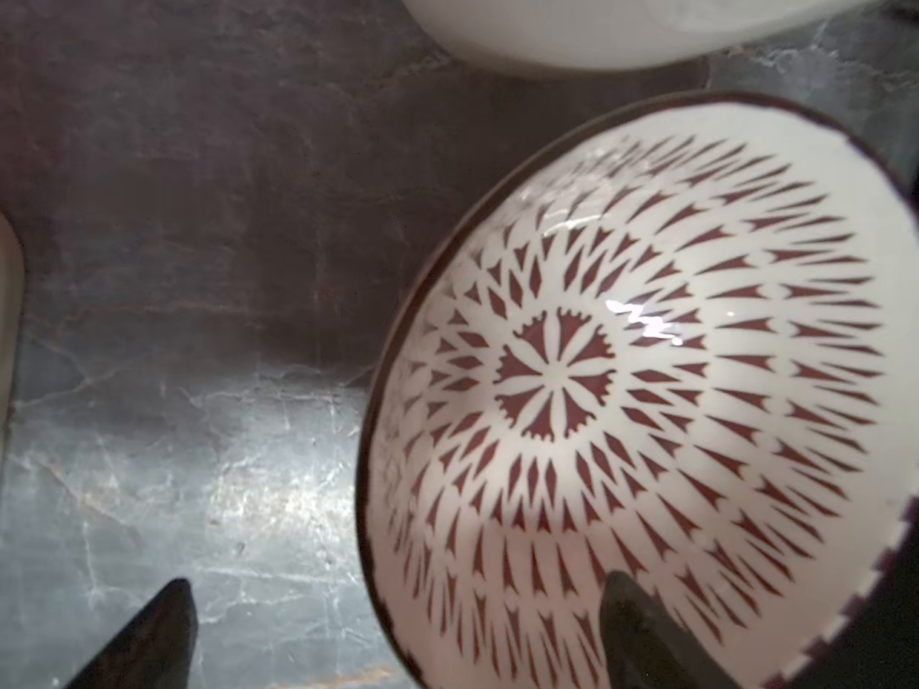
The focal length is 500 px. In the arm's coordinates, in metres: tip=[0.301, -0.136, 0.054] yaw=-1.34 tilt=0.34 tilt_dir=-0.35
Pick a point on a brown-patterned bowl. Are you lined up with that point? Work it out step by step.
Brown-patterned bowl: pixel (663, 381)
Spot straight below the gripper: (393, 607)
Gap right in the picture ≈ 0.076 m
Gap up in the picture ≈ 0.028 m
Picture right, in the arm's axes = (cos(yaw), sin(yaw)) = (cos(-1.34), sin(-1.34)) = (0.229, -0.973)
Picture up, in the arm's axes = (-sin(yaw), cos(yaw)) = (0.973, 0.229)
Move = gap right · picture right + gap up · picture up = 0.076 · (0.229, -0.973) + 0.028 · (0.973, 0.229) = (0.045, -0.068) m
New position = tip + move = (0.301, -0.136) + (0.045, -0.068) = (0.346, -0.204) m
Distance to move = √(0.045² + (-0.068)²) = 0.082 m
Lined up (within 0.02 m)? 0.082 ≥ 0.02, so no
